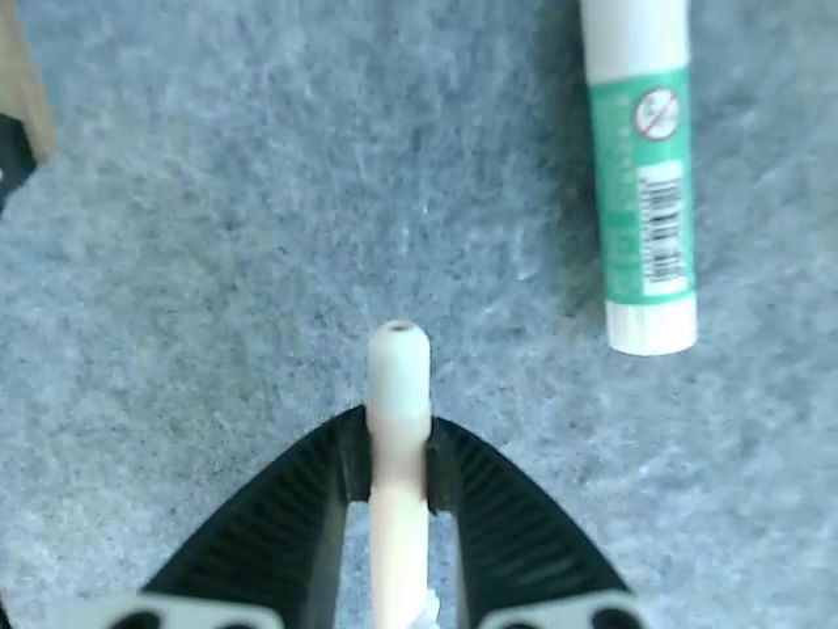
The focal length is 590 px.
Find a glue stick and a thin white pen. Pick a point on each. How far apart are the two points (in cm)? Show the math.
Glue stick: pixel (639, 171), depth ≈ 12.1 cm
Thin white pen: pixel (397, 380), depth ≈ 10.8 cm
Gap in the image plane ≈ 6.4 cm
Depth gap = 12.1 - 10.8 = 1.3 cm
Distance = sqrt(gap in the image plane^2 + depth gap^2) = sqrt(6.4^2 + 1.3^2) = 6.5 cm
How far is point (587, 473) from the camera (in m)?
0.160
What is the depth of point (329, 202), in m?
0.136
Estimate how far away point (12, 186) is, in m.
0.130
